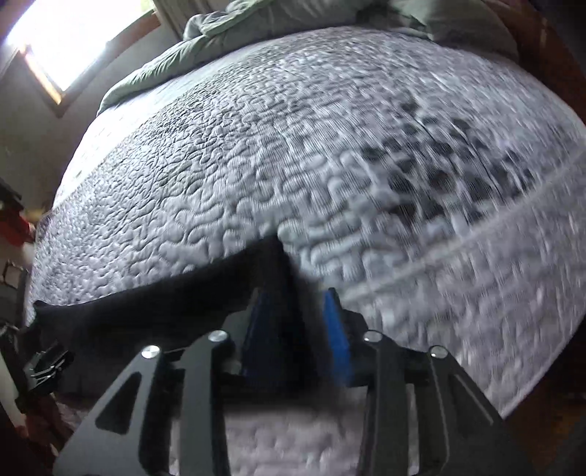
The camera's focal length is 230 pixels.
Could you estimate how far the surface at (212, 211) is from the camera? 0.204 metres
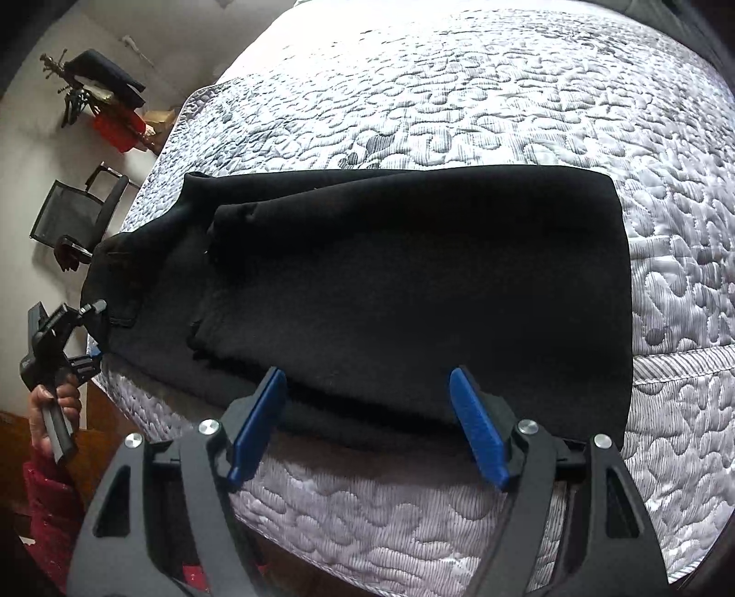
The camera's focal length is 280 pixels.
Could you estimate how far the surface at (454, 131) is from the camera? 0.174 metres
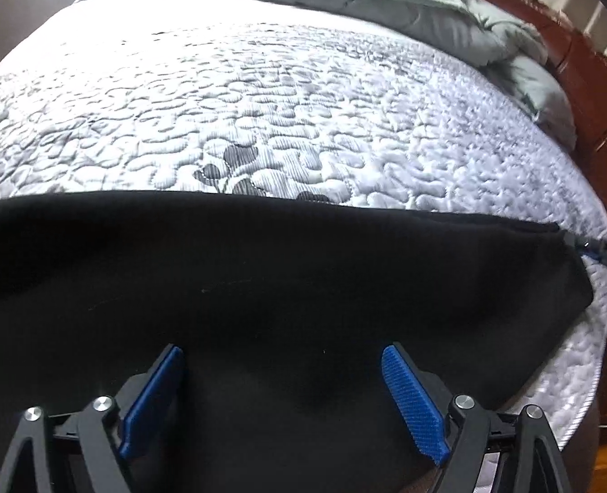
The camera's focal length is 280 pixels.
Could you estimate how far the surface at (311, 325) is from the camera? 0.125 metres
